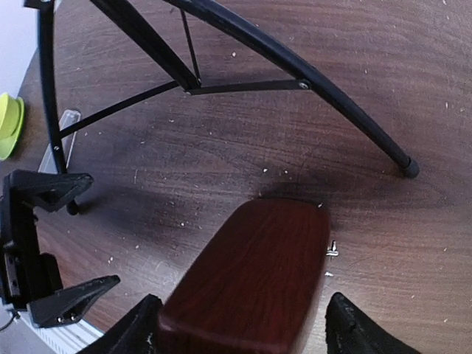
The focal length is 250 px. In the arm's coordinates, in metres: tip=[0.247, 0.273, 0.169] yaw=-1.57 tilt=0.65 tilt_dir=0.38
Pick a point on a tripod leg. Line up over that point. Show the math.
Tripod leg: at (49, 90)
Spot straight below the gripper: (286, 256)
Gap right in the picture ~ -0.150 m
Gap up in the picture ~ 0.132 m
Picture right, in the arm's axes = (cos(yaw), sin(yaw)) = (cos(-1.57), sin(-1.57)) = (0.001, -1.000)
Picture up, in the arm's axes = (-sin(yaw), cos(yaw)) = (1.000, 0.001)
Move = gap right * picture right + gap up * picture up = -0.150 * (0.001, -1.000) + 0.132 * (1.000, 0.001) = (0.132, 0.150) m
New position = tip + move = (0.247, 0.273) + (0.132, 0.150) = (0.379, 0.423) m
Distance to move = sqrt(0.132**2 + 0.150**2) = 0.200 m
Lined up before the move (within 0.02 m)? 0.200 >= 0.02, so no
